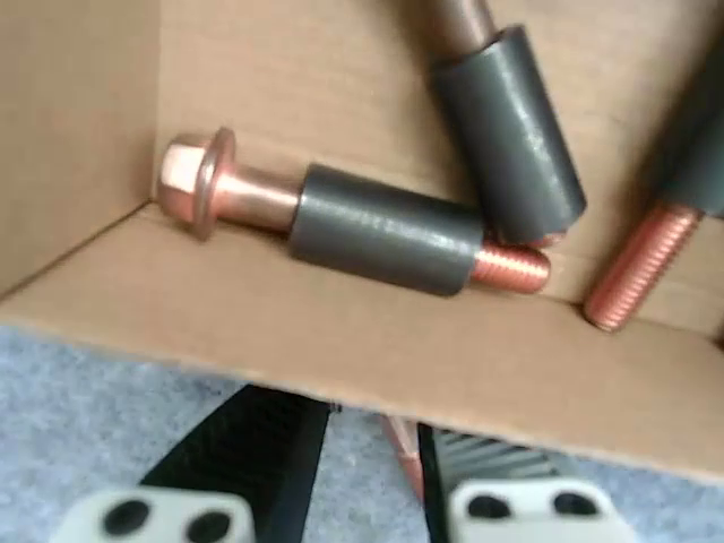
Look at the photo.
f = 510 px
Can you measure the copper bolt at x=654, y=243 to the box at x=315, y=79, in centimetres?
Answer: about 7.3cm
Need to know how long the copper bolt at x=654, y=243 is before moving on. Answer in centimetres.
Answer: about 2.9cm
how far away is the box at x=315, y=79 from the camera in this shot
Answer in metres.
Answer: about 0.096m
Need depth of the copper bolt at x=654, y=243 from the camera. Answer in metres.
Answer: about 0.101m
